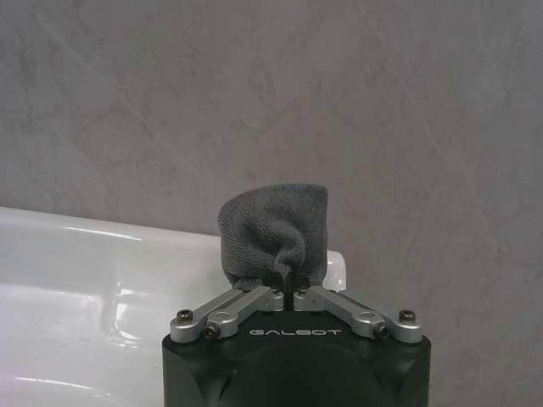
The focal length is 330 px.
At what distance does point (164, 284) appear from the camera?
30.4 cm

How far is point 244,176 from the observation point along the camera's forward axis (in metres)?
0.314

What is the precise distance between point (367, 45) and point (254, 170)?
145 millimetres

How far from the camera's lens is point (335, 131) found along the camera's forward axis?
302mm

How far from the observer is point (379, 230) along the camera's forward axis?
343 millimetres

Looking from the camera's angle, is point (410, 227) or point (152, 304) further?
point (410, 227)

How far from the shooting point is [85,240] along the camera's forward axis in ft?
0.975

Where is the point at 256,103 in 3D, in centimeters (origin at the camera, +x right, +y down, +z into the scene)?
(-0.9, -9.0, 28.9)

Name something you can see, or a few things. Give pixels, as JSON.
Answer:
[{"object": "towel", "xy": [273, 234]}]

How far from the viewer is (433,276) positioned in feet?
1.208

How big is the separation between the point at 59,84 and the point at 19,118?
0.048m

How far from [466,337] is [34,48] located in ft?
1.766

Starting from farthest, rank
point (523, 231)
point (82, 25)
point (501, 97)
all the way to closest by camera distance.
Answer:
point (523, 231)
point (501, 97)
point (82, 25)

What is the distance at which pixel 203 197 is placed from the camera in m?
0.319

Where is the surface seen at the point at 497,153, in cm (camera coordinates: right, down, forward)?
(22.3, -5.1, 31.5)

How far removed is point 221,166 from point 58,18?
17.0 cm

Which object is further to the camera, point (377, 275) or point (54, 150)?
point (377, 275)

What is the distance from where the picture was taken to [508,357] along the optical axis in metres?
0.418
